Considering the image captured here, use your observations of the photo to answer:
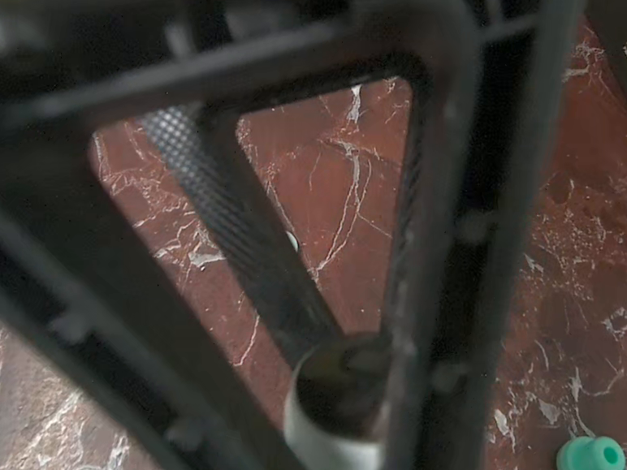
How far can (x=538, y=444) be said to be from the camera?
32.9 centimetres

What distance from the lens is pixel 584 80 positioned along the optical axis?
0.469m

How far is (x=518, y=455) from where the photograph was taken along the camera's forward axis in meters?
0.326

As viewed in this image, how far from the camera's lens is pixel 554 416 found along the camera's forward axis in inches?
13.27

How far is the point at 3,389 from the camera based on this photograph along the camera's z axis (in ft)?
1.096

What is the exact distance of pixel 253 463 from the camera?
0.060 metres
